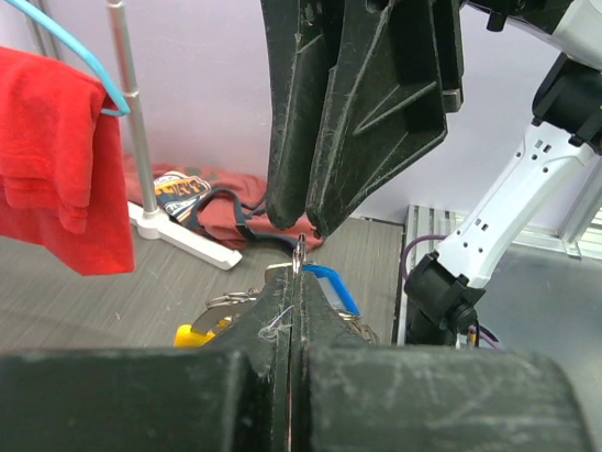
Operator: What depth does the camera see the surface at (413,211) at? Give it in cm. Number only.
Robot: 83.9
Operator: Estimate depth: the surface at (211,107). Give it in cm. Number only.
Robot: 82.0
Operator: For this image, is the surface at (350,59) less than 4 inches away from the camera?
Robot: No.
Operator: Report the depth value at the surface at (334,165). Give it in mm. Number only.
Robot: 143
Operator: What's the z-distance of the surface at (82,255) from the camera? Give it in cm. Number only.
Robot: 50.7
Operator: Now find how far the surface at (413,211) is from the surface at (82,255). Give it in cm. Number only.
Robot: 58.6
